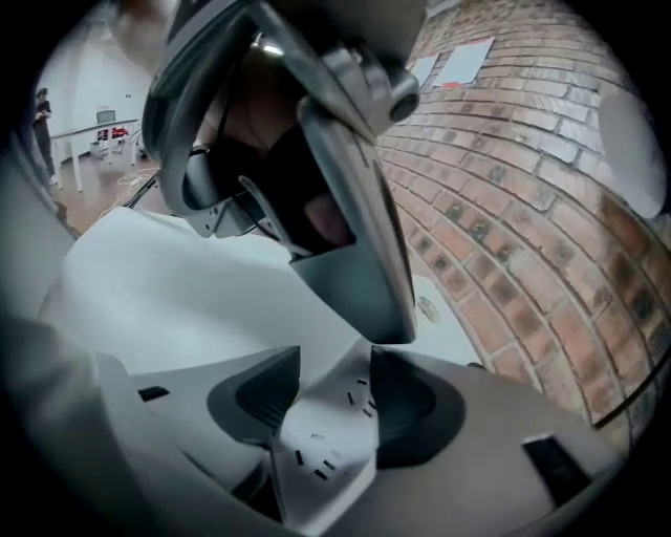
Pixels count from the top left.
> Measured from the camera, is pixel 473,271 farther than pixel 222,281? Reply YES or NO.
YES
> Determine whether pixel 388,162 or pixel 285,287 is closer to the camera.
pixel 285,287
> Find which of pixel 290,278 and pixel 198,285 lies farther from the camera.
pixel 290,278
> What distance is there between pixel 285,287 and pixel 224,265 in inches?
around 2.6 inches
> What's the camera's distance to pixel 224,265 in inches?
around 5.5 inches
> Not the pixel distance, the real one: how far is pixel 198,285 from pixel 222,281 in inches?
around 0.9 inches
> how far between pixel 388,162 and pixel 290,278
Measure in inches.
around 26.5 inches
